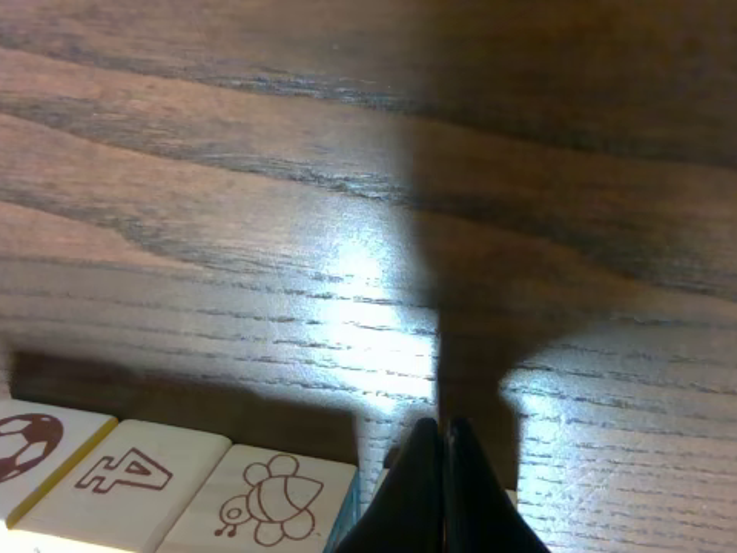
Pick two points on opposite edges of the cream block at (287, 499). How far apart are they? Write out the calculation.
True size ≈ 3.3 cm
Edges: (195, 499), (356, 499)
Apparent size = 356 - 195 = 161 px
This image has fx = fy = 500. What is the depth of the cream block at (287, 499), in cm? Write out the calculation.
Distance from the camera = focal length × true size / apparent size = 500 × 3.3 / 161 = 10.2 cm
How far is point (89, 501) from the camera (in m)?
0.098
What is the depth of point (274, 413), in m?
0.110
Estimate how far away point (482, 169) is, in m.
0.080
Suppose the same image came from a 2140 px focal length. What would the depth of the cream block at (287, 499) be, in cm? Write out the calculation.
Distance from the camera = focal length × true size / apparent size = 2140 × 3.3 / 161 = 43.9 cm
